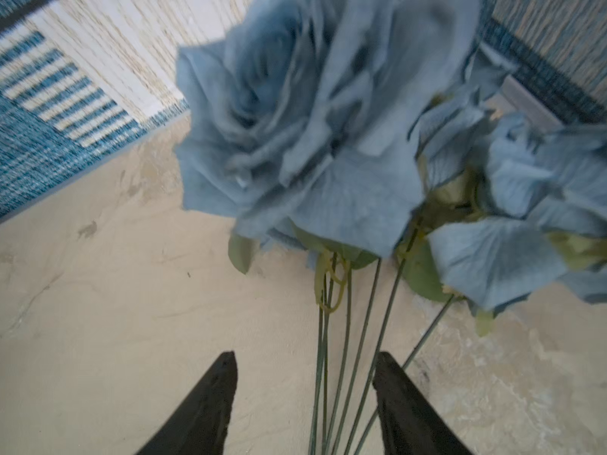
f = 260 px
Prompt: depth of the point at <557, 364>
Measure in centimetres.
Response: 14.2 centimetres.

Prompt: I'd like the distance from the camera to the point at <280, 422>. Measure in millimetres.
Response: 165 millimetres.

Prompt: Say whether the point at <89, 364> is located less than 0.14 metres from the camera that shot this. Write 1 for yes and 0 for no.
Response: 0

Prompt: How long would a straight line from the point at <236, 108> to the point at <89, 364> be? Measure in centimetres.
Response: 24.5 centimetres.

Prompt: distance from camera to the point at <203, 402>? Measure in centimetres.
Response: 7.0 centimetres.

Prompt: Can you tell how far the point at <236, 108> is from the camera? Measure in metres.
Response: 0.079 metres.

